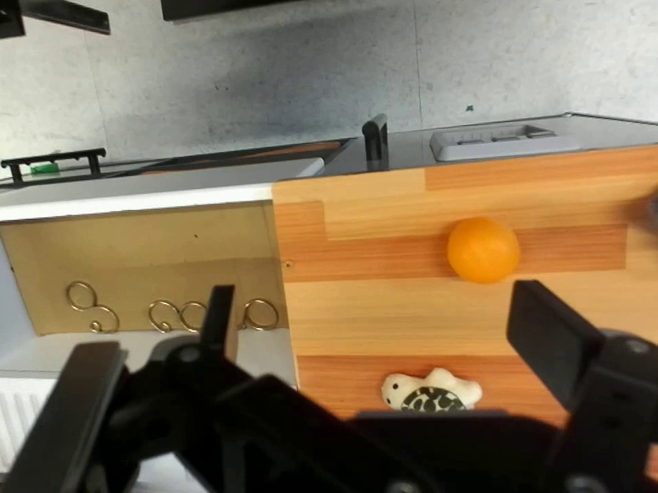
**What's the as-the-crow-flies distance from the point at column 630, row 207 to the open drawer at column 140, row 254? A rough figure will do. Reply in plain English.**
About 41 cm apart.

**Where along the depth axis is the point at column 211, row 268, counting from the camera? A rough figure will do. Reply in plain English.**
That's 48 cm.

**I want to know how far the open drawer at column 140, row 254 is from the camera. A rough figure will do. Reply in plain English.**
Roughly 48 cm.

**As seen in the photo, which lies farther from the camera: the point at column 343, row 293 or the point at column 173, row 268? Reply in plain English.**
The point at column 173, row 268 is further.

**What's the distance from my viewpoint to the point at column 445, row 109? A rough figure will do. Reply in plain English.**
It's about 83 cm away.

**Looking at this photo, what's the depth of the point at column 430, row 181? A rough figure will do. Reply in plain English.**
Its depth is about 33 cm.

